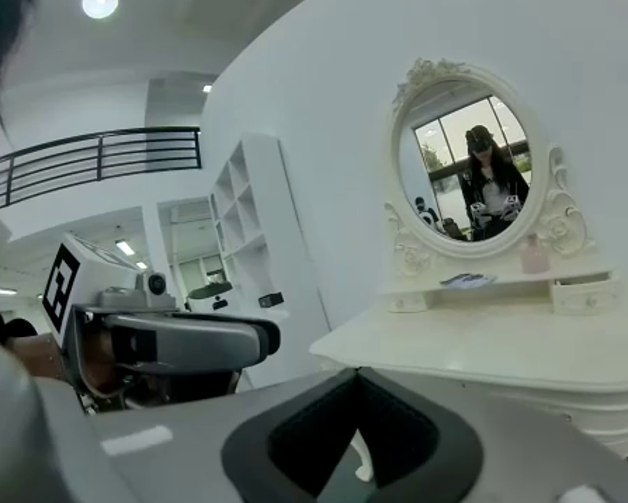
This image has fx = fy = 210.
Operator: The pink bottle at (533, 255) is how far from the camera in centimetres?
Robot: approximately 36.7 centimeters
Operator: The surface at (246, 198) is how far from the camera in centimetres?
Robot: approximately 143.2 centimeters
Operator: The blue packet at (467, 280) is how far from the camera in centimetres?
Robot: approximately 51.3 centimeters
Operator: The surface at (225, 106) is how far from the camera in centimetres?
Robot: approximately 213.8 centimeters
